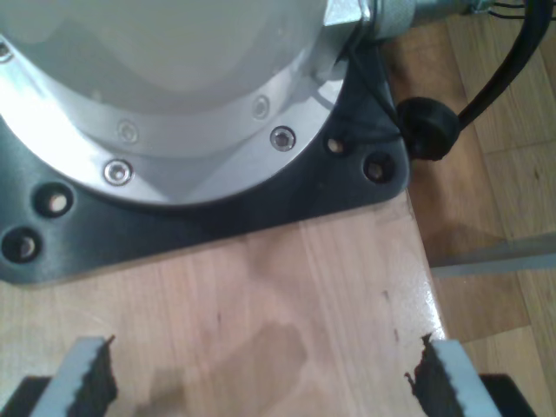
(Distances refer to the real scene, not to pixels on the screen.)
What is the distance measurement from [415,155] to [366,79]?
0.04 metres

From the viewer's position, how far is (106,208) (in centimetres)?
17.6

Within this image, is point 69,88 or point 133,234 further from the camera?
point 133,234

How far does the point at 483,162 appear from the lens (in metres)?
1.05

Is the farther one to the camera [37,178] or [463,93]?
[463,93]

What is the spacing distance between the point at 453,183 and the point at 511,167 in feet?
0.42

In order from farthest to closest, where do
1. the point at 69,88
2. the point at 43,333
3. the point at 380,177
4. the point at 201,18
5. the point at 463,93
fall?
the point at 463,93, the point at 380,177, the point at 43,333, the point at 69,88, the point at 201,18

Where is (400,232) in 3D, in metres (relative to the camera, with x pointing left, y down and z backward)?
(-0.044, 0.007, -0.195)

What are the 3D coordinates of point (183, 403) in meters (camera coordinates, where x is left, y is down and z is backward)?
(0.031, 0.063, -0.175)

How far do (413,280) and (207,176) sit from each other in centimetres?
8.4

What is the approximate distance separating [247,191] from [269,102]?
1.22 inches

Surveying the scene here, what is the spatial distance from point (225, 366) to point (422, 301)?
0.243 ft

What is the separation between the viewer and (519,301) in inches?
39.66

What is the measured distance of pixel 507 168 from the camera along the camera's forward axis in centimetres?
105.6

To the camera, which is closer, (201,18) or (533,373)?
(201,18)

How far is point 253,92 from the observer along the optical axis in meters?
0.14

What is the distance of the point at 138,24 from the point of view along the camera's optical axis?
0.10 m

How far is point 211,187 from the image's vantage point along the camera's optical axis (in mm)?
171

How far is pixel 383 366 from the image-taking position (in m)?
0.19

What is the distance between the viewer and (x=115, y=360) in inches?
6.84

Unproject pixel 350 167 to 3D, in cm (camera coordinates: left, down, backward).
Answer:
(-2.6, -1.6, -19.1)

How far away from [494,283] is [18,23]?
1.02 m

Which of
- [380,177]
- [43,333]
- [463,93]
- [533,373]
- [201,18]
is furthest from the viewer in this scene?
[463,93]
